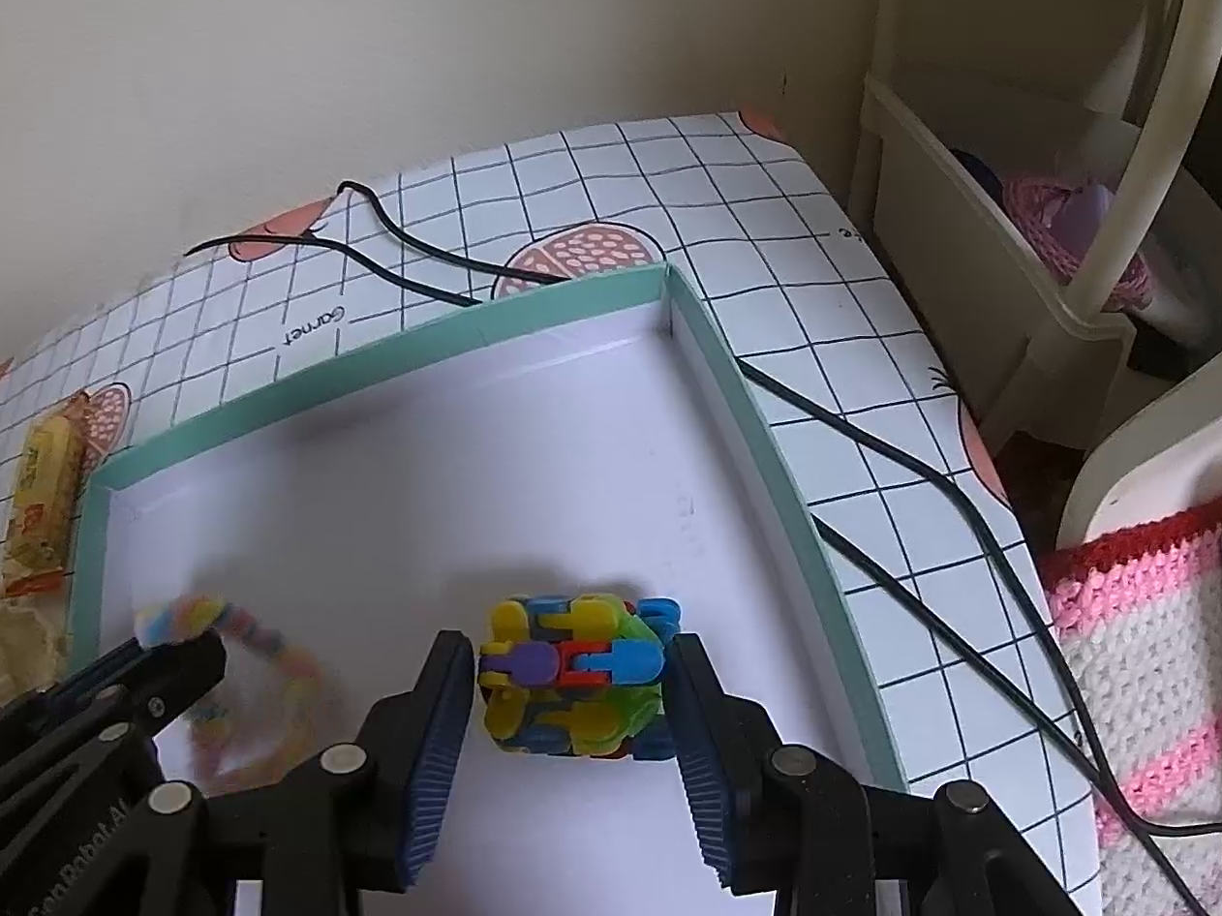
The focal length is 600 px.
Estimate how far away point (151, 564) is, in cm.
19.0
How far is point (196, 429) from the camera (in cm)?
18.3
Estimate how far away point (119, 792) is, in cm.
7.5
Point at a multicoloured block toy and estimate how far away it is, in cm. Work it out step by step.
Pixel: (568, 671)
Endpoints: (478, 670), (659, 678)
Size in the image = sqrt((659 - 478)^2 + (678 - 670)^2) = 181 px
Actual size ≈ 3.4 cm
Depth = focal length * actual size / size in the image = 600 * 3.4 / 181 = 11.3 cm
